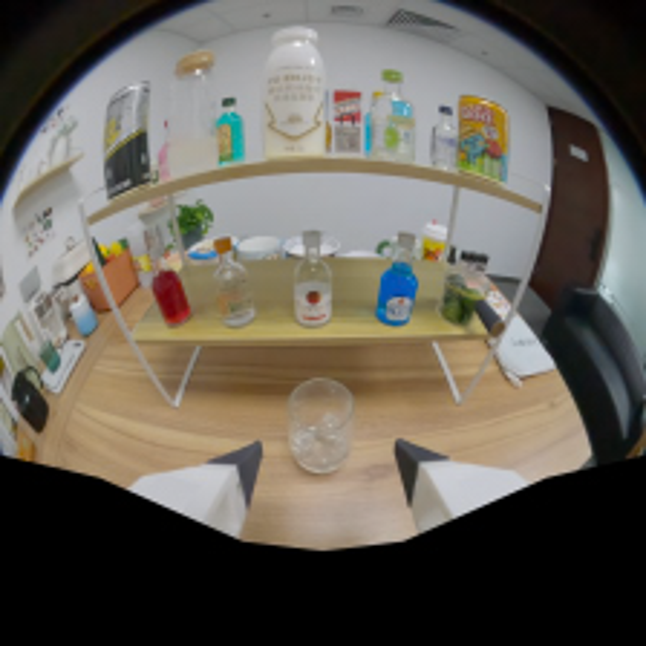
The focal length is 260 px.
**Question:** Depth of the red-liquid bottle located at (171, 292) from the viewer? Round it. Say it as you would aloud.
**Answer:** ten inches

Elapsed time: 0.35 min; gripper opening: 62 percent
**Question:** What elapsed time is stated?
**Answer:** 0.35 min

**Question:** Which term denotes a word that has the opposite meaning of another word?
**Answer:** An antonym

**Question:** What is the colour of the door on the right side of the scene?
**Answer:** The door is dark brown.

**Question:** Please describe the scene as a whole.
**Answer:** A wide-angle view shows an indoor room with white walls, a wooden table and a two-tier rack holding assorted bottles and containers. A clear glass stands on the table in front of the rack, between the two fingers of a gripper. A green plant and several bowls are visible behind the rack, and a black chair is on the right.

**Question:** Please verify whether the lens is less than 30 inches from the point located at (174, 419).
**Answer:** yes

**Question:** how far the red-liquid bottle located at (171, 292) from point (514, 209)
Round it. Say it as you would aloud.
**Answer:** one hundred ten inches

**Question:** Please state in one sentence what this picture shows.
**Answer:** The picture shows a two-tier shelf of bottles and containers on a wooden table, with an empty clear glass standing between two gripper fingers in the foreground.

